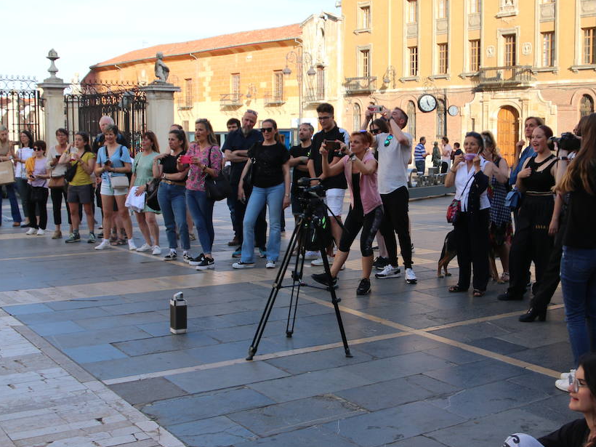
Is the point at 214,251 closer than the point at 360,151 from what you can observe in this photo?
No

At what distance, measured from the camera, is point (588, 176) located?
5.19 m

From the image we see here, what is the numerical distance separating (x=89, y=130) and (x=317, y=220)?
17.4 metres

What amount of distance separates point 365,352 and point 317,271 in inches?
146

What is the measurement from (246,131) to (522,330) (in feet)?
18.1

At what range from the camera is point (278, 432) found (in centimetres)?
460

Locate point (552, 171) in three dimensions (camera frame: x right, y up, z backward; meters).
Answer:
(2.37, 0.49, -7.66)

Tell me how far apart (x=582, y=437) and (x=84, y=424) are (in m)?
2.83

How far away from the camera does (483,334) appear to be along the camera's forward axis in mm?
6819

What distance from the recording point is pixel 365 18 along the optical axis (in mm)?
50571

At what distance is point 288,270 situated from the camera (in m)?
10.5

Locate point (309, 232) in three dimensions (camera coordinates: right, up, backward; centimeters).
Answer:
(10, -7, -650)

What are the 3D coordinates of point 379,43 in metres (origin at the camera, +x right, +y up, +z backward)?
(4.83, 10.54, -49.37)

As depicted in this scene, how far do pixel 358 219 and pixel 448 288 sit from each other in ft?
3.97

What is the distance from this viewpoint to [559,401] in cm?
503

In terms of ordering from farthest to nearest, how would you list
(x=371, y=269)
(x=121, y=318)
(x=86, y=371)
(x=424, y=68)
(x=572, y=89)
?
1. (x=424, y=68)
2. (x=572, y=89)
3. (x=371, y=269)
4. (x=121, y=318)
5. (x=86, y=371)

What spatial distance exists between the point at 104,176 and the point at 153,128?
9.17m

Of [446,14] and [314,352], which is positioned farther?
[446,14]

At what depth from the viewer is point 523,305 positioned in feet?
26.3

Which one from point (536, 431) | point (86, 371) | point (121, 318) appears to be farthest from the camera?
point (121, 318)

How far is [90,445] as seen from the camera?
4.46m

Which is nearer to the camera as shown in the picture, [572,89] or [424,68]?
[572,89]

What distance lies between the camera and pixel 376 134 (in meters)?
9.29
